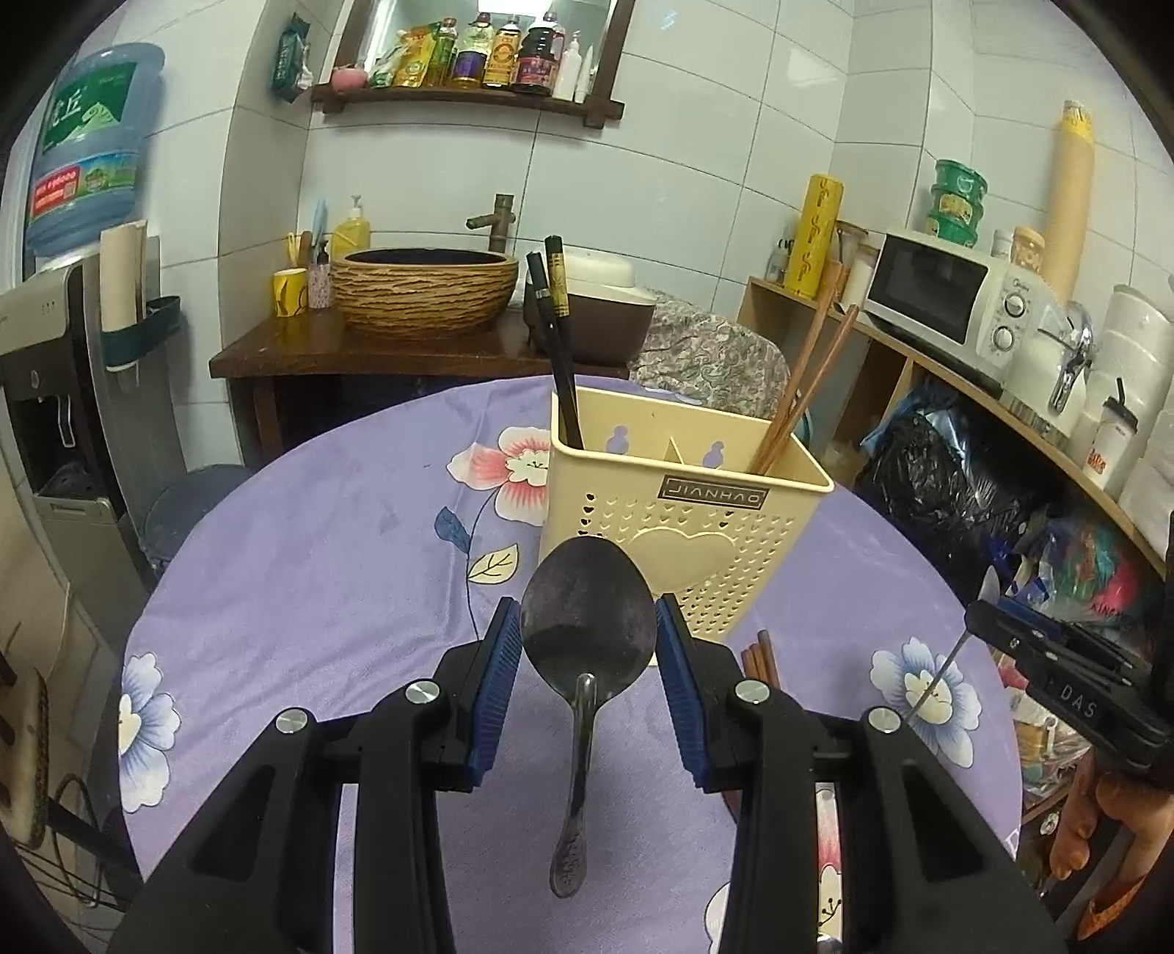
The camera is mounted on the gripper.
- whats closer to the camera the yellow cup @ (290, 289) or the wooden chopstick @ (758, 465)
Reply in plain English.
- The wooden chopstick is in front.
